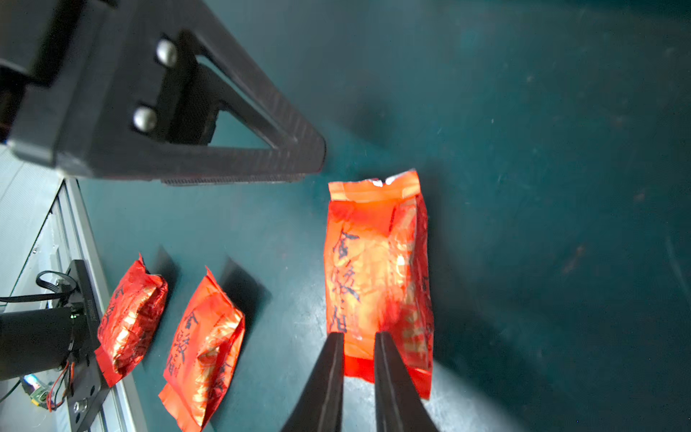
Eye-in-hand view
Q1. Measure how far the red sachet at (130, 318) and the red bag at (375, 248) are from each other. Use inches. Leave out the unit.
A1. 9.7

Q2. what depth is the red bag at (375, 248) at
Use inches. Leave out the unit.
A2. 4.0

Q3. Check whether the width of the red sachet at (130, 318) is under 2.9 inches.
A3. Yes

